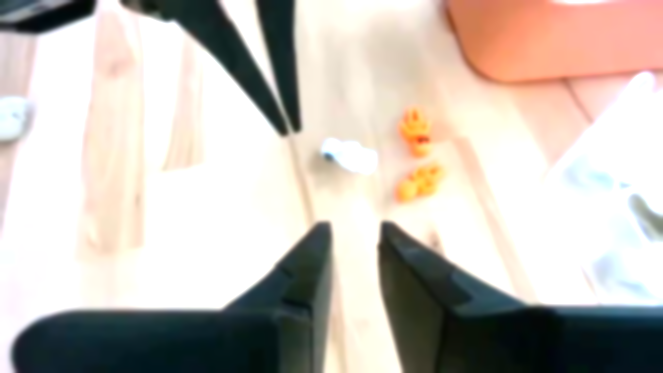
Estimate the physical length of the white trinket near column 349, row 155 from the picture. 3.4 cm
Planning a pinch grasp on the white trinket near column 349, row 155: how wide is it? 1.7 cm
